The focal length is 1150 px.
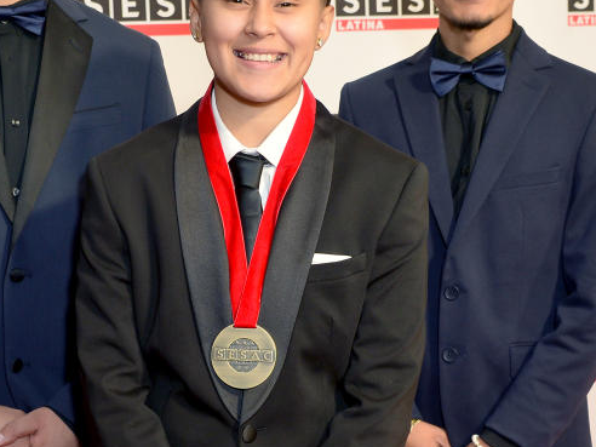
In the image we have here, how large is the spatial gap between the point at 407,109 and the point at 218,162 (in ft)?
2.38

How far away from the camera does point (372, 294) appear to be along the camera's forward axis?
1.94m

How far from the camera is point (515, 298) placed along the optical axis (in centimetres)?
247

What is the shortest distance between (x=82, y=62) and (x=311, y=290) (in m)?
0.69

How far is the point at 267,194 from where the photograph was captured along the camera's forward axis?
193cm

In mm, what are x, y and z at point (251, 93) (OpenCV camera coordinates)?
(-79, -215, 1914)

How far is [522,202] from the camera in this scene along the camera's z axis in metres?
2.46

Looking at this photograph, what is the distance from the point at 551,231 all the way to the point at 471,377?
0.35 metres

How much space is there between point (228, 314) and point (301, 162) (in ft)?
0.96

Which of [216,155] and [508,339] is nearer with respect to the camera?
[216,155]

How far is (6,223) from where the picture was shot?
2.09 m

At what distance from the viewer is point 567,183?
249cm

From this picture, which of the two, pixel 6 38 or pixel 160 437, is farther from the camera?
pixel 6 38

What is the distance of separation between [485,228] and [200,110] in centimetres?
76

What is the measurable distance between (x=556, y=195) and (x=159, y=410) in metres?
1.03

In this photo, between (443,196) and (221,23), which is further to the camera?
(443,196)

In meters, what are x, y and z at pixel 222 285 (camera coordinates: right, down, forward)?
(-0.12, 0.10, 1.85)

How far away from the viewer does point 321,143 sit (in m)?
1.97

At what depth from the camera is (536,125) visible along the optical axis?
2.49 metres

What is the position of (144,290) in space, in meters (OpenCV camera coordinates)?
(-0.25, 0.11, 1.88)

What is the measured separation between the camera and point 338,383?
1951 mm
